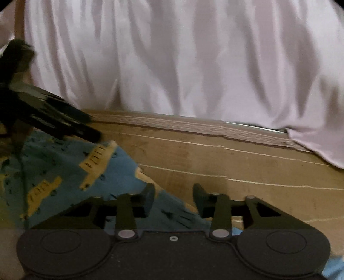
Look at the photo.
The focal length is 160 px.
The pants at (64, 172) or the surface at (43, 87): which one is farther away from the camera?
surface at (43, 87)
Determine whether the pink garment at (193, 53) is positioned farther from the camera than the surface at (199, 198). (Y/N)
Y.
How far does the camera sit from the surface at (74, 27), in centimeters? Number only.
24.2
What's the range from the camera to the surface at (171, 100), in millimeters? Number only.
332
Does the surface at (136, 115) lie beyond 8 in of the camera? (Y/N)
Y.
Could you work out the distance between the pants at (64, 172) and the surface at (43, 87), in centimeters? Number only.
36.8
